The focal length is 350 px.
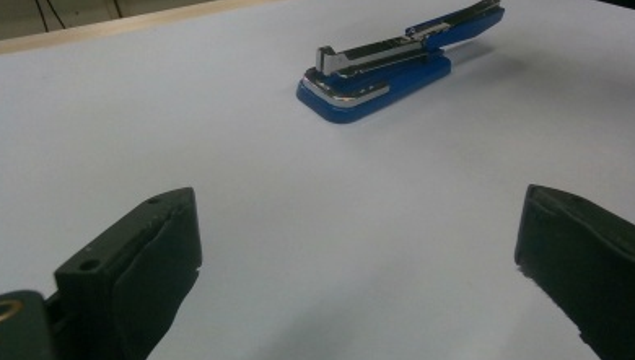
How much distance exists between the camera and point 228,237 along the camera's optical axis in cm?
17.6

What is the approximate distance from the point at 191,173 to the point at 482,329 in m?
0.168

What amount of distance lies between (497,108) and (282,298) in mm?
219

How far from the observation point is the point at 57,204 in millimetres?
187

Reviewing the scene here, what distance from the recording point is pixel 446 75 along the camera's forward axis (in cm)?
30.0

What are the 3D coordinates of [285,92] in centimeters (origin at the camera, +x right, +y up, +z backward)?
(-2.4, 6.8, -27.3)

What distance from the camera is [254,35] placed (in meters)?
0.345

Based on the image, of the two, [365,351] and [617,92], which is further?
[617,92]

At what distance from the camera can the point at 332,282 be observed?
0.524 ft

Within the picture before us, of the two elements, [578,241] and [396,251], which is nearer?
[578,241]

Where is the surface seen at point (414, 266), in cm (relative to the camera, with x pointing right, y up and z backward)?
(4.6, -4.1, -16.7)

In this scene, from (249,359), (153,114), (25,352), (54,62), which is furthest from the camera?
(54,62)

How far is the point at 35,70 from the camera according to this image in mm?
282

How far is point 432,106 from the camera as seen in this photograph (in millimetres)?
265

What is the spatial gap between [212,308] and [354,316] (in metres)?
0.060

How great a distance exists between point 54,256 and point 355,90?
0.197 metres

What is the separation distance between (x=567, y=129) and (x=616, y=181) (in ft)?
0.174

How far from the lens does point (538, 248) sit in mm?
86

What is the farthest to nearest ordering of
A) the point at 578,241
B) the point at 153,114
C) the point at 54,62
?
the point at 54,62, the point at 153,114, the point at 578,241

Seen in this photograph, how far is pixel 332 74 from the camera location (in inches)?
9.58

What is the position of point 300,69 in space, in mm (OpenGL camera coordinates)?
(-14, 94, -301)

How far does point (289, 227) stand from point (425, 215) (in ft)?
0.241

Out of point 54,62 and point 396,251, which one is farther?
point 54,62
